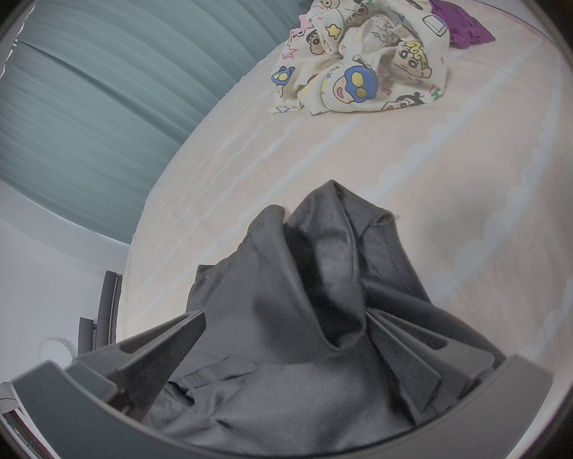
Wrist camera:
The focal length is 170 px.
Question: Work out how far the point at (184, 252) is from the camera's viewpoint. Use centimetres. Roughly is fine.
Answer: Its depth is about 26cm.

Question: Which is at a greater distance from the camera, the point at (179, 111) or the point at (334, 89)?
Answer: the point at (179, 111)

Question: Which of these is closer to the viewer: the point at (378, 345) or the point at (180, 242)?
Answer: The point at (378, 345) is closer to the camera.

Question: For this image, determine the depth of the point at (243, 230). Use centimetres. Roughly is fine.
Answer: The point at (243, 230) sits about 19cm away.

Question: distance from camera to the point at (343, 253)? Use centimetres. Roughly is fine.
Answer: I'd say 10cm.

